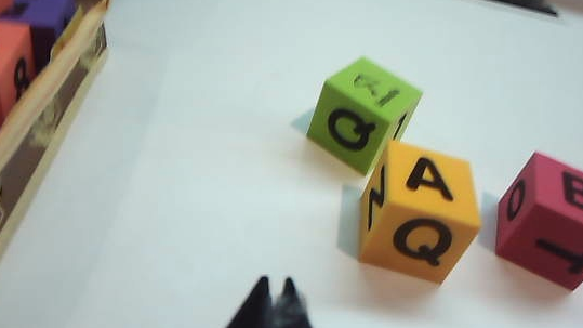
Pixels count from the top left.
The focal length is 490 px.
(1) How far laterally do the gripper fingers have to travel to be aligned with the yellow cube? Tell me briefly.
Solution: Estimate: 5.8 cm to the right.
(2) Give the along-axis distance from the fingertip plane to the yellow cube. Tell me briefly.
Solution: Around 12.7 cm forward.
(3) How deep is the lime-green block relative to the fingertips, in the gripper's pointing direction? Tell me briefly.
Solution: About 20.4 cm, forward only.
(4) Does the end effector need a leftward or rightward shift to align with the lime-green block? Tell me briefly.
Solution: Right, I think.
